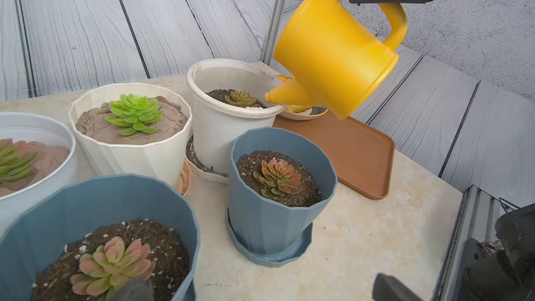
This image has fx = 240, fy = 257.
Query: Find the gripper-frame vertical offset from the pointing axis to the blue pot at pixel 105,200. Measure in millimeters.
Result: The gripper should go 55mm down.
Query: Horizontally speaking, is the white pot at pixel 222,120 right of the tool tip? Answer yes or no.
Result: No.
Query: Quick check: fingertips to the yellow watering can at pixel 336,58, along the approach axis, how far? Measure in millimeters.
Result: Approx. 213mm.
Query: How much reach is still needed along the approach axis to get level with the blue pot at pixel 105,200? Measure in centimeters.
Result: 11.7cm more.
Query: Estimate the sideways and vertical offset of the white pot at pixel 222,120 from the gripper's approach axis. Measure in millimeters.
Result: You'd move 47mm left and 37mm down.
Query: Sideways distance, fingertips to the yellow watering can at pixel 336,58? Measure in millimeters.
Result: I'd say 89mm right.
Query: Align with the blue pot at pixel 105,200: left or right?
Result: Pretty sure it's left.
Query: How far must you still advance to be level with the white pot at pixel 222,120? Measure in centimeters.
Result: That'd be 26.5cm.
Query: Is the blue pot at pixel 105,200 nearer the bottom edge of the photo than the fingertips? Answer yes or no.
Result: No.
